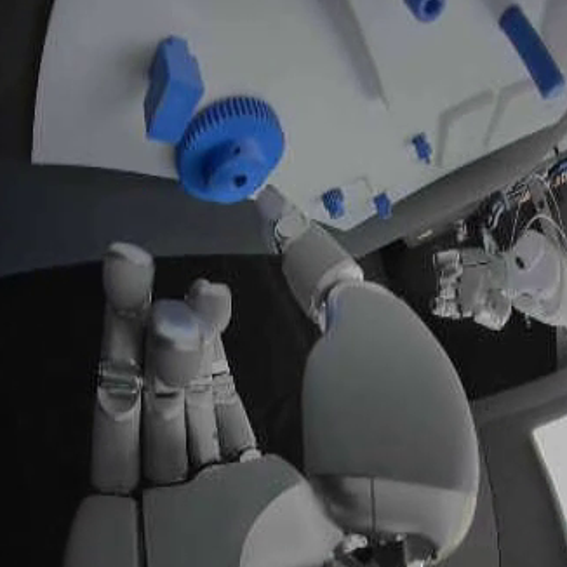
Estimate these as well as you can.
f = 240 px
1. From where this photo was taken, how far away is point (x=100, y=239) in cm?
15.2cm
2. For this image, determine the depth of point (x=84, y=108). (in cm)
6.5cm
3. How far into the scene is point (x=319, y=96), counting from the camera in cm?
12.0cm
4. If I'm looking through this camera, how far away is point (x=113, y=214) in cm?
14.1cm
5. What's the camera depth reading for point (x=326, y=110) in cm?
13.2cm
